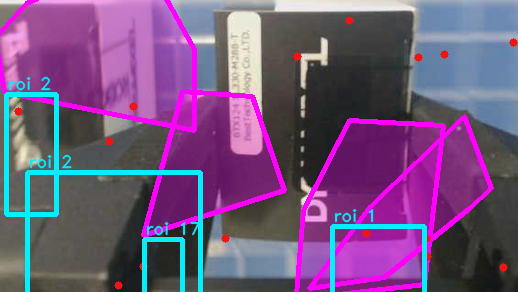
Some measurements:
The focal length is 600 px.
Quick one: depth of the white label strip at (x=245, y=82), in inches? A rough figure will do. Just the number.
5
